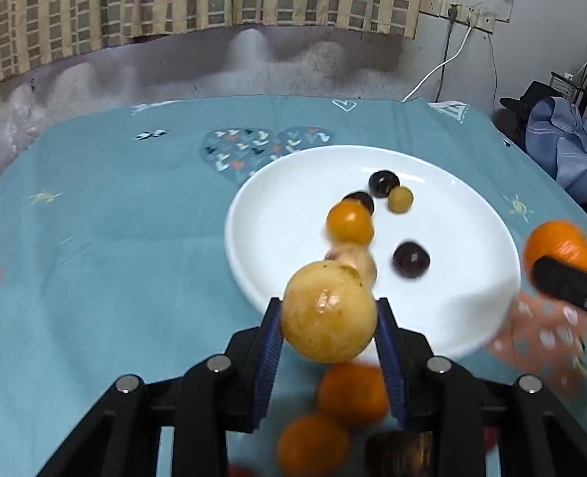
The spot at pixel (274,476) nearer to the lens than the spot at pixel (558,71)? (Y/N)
Y

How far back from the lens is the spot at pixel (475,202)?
~0.287 meters

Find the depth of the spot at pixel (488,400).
~0.060 meters

